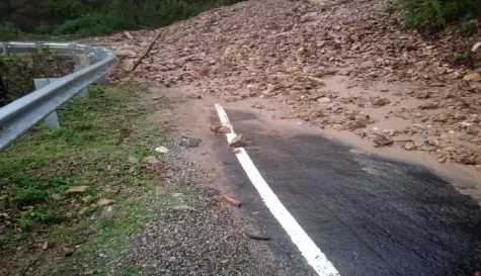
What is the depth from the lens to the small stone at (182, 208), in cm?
353.3
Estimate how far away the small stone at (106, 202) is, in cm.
364.3
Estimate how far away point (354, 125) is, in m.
6.227
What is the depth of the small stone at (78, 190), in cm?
384.3
